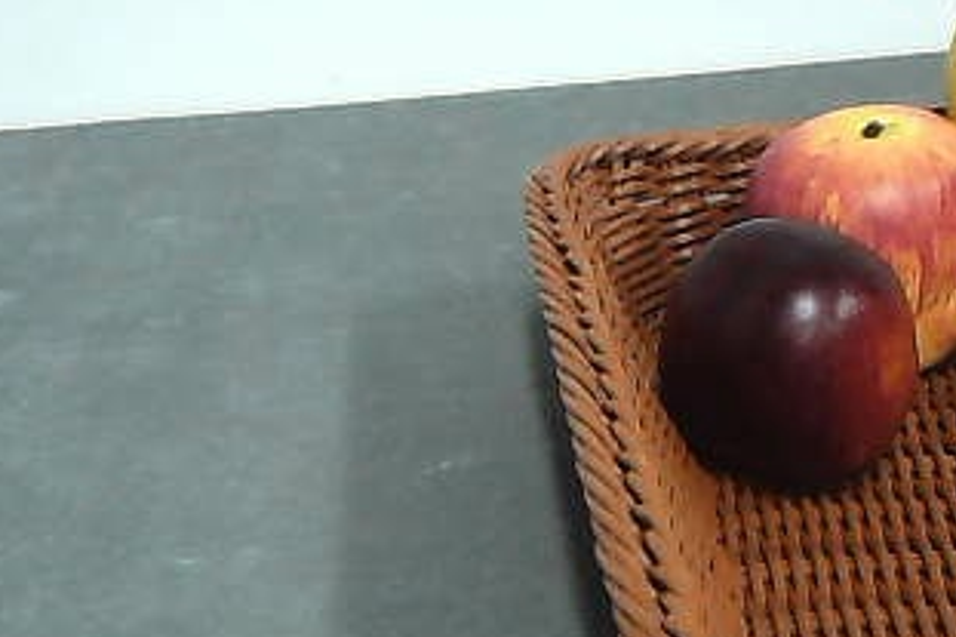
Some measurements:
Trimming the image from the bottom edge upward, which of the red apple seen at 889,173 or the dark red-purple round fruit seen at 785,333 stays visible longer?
The red apple.
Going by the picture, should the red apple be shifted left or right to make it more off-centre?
Right.
